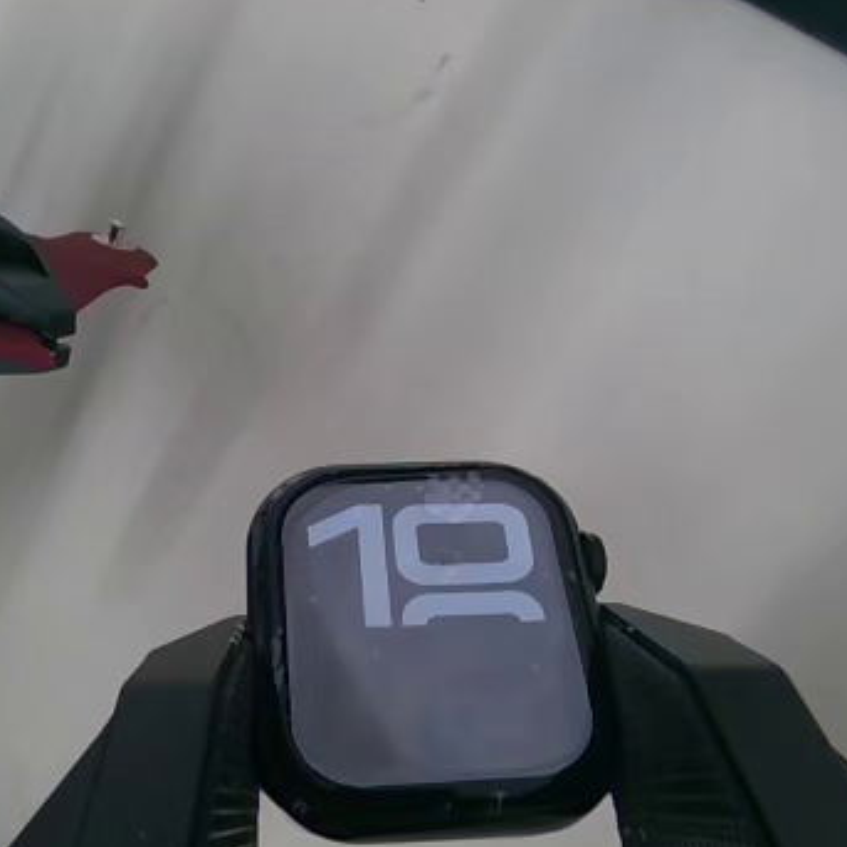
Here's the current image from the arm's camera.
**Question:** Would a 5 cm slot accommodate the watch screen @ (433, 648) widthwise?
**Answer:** yes

